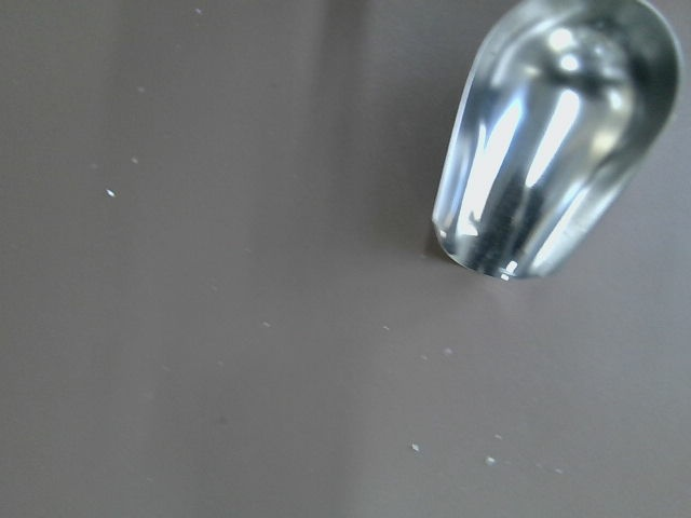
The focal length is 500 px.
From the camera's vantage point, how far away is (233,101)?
28.8cm

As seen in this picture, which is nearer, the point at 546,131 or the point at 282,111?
the point at 546,131

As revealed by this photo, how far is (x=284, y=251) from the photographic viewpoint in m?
0.282

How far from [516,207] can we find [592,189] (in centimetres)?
3.8

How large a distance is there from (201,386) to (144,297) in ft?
0.198

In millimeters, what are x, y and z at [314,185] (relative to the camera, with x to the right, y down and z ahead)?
(-18, -41, 283)

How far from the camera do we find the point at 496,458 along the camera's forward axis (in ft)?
0.888

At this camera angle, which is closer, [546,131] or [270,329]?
[546,131]

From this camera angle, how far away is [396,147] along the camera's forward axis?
0.926ft

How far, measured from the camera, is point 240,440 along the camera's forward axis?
0.909 ft

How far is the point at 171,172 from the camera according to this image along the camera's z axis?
287 millimetres

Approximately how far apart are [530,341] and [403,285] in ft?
0.248

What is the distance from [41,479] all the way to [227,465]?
107 millimetres

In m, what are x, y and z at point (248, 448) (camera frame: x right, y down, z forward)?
(-0.054, 0.106, 0.277)

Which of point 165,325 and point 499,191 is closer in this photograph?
point 499,191

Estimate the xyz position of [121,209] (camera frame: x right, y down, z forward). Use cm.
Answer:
(-13.0, -2.7, 28.7)

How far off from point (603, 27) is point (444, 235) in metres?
0.128

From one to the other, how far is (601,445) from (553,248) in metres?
0.111

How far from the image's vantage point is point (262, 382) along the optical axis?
27.8 centimetres

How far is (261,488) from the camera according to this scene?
275 mm

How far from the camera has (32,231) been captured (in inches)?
11.38
